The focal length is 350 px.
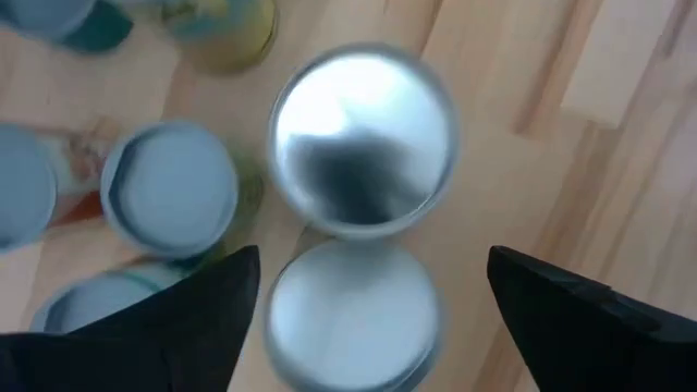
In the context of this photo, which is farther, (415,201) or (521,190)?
(521,190)

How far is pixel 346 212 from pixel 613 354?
0.083m

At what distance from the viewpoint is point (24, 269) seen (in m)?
0.225

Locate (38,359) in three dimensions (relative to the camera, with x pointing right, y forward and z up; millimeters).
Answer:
(-32, 37, -17)

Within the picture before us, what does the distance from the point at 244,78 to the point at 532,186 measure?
0.194 meters

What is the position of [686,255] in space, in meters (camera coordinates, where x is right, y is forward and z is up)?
(0.225, 0.232, -0.037)

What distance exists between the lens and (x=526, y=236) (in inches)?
9.01

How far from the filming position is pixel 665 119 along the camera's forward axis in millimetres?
223

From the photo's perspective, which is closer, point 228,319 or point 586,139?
point 228,319

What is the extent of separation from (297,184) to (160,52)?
0.155 metres

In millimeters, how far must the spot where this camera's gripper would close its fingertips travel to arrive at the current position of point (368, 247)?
20

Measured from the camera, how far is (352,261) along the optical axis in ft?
0.425

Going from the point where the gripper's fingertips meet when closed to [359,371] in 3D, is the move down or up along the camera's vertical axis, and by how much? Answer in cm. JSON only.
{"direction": "down", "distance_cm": 4.7}

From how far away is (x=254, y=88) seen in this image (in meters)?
0.218

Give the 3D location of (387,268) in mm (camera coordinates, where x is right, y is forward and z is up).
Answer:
(15, 130, -26)

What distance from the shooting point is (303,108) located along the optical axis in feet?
0.410

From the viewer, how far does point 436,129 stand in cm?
12.6

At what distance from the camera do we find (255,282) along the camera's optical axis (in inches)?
3.89

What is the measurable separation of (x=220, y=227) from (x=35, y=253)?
0.496ft

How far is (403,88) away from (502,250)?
2.50 inches

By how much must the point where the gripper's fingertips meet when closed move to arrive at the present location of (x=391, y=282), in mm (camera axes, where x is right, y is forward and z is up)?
(6, 21, -12)

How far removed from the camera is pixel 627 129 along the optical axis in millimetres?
224

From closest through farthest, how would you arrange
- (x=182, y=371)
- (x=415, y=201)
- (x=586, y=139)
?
(x=182, y=371), (x=415, y=201), (x=586, y=139)

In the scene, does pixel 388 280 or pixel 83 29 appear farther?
pixel 83 29

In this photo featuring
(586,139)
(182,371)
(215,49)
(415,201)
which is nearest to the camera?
(182,371)

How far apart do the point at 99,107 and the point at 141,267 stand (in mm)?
122

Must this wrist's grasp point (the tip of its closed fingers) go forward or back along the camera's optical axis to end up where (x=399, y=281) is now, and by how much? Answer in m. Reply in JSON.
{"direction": "forward", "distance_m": 0.021}
